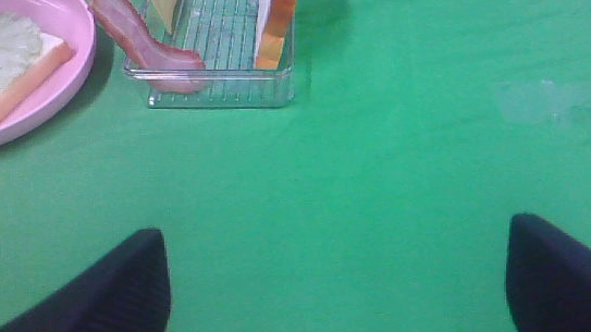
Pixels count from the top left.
fingertips to the bacon @ column 113, row 11:
0.364 m.
